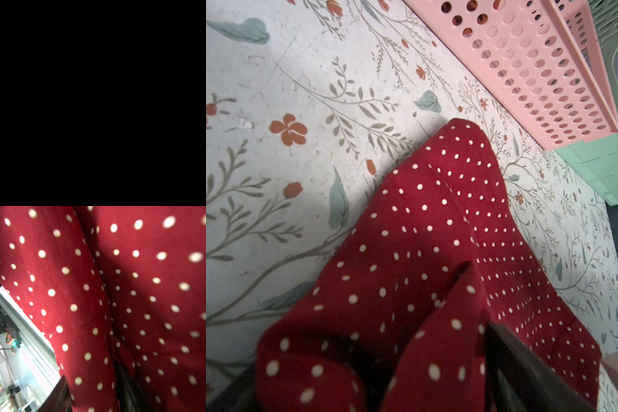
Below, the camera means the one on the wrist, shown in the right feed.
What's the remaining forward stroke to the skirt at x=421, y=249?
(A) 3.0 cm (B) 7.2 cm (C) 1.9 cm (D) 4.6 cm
(D)
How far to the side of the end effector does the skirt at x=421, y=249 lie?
1.6 cm to the right.
